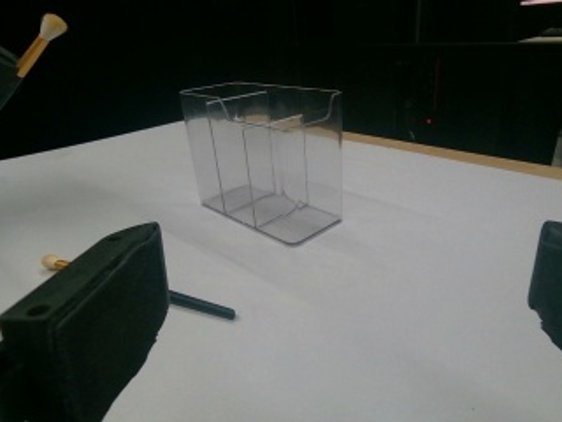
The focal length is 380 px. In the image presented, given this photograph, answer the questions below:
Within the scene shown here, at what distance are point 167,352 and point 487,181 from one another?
0.32m

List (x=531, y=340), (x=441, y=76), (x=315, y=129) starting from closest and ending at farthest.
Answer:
(x=531, y=340)
(x=315, y=129)
(x=441, y=76)

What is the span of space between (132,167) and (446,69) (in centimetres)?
191.3

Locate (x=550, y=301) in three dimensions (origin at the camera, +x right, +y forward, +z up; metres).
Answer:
(0.056, 0.074, -0.019)

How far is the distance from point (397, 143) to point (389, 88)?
122.0 centimetres

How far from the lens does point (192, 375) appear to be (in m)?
0.18

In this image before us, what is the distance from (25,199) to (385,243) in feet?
1.19

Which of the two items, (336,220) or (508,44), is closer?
(336,220)

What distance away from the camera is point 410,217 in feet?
1.00

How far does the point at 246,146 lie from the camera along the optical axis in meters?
0.27

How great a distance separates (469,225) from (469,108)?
1756 millimetres

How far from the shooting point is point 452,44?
1.07m

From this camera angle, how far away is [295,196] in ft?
0.88

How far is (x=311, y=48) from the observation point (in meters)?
1.46

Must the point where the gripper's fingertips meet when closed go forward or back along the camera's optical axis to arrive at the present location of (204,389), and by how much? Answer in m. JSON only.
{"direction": "forward", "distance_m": 0.062}

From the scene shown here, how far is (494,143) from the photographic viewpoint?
1596 millimetres

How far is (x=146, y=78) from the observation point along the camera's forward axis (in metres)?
1.14

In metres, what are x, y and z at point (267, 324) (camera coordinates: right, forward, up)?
(-0.007, 0.207, -0.061)

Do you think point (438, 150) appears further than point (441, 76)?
No

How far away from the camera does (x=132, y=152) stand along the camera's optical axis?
544mm

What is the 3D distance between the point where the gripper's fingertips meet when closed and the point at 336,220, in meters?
0.19

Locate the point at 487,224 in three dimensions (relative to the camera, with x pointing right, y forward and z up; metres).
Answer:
(0.160, 0.284, -0.010)

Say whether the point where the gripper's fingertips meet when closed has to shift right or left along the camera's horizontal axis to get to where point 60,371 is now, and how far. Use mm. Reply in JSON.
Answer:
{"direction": "left", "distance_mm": 49}

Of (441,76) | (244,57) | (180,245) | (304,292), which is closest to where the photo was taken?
(304,292)

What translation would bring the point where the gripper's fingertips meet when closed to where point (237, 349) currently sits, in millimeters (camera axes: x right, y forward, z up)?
(-39, 82, -63)

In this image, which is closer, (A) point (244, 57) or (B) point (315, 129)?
(B) point (315, 129)

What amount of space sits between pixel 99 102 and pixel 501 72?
4.959 feet
